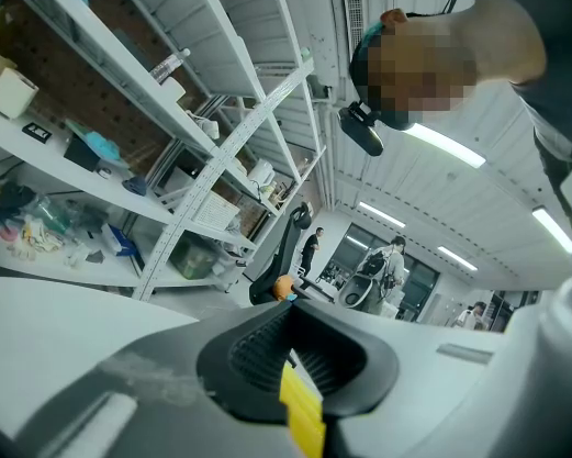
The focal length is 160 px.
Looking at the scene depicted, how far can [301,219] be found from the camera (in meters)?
1.174

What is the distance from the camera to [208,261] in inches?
43.60

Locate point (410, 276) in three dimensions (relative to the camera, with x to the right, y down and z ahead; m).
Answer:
(3.650, 1.451, 4.197)

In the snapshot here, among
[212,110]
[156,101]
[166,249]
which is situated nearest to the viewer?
[156,101]

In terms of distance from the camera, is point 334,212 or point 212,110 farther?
point 334,212

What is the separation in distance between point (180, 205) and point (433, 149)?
108.20 inches

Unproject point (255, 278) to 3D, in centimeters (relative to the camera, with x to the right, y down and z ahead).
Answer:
(-42.5, 69.1, 225.8)

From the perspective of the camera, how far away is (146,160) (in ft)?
2.991

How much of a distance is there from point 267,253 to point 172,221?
1635mm

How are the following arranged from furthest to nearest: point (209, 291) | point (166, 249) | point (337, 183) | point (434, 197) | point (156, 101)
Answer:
1. point (337, 183)
2. point (434, 197)
3. point (209, 291)
4. point (166, 249)
5. point (156, 101)

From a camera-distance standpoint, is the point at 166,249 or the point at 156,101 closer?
the point at 156,101

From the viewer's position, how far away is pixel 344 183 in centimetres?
361.4

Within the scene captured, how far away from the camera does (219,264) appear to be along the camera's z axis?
123.0 cm

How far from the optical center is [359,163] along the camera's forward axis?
2828 millimetres

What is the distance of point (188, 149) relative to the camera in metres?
1.078

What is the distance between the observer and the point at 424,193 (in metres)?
2.396

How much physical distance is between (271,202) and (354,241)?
3916 mm

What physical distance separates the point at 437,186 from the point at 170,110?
10.688ft

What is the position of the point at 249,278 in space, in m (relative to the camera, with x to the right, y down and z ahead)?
(-0.507, 0.700, 2.278)

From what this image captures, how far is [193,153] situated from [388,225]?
4852mm

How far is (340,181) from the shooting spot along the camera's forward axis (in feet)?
11.553

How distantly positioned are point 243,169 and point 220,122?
59.2 cm

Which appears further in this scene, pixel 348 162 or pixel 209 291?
pixel 348 162
